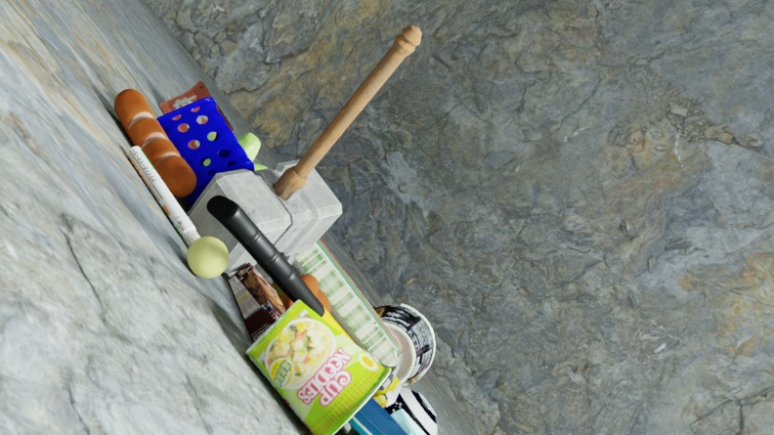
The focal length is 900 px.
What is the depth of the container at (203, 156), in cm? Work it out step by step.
Opposite edges: (160, 115), (204, 190)
Real span across the view ≈ 10.4 cm
Span in the image = √((204 − 160)² + (190 − 115)²) = 87 px
Depth = focal length × real span / span in the image = 900 × 10.4 / 87 = 107.6 cm
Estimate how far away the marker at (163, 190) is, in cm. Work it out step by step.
Opposite edges: (130, 147), (194, 241)
Real span across the view ≈ 11.9 cm
Span in the image = √((194 − 130)² + (241 − 147)²) = 114 px
Depth = focal length × real span / span in the image = 900 × 11.9 / 114 = 93.9 cm
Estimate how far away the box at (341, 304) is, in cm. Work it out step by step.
Opposite edges: (306, 251), (396, 366)
Real span across the view ≈ 20.6 cm
Span in the image = √((396 − 306)² + (366 − 251)²) = 146 px
Depth = focal length × real span / span in the image = 900 × 20.6 / 146 = 127.0 cm
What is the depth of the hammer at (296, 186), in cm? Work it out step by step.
Opposite edges: (190, 217), (421, 36)
Real span across the view ≈ 30.9 cm
Span in the image = √((421 − 190)² + (217 − 36)²) = 293 px
Depth = focal length × real span / span in the image = 900 × 30.9 / 293 = 94.9 cm
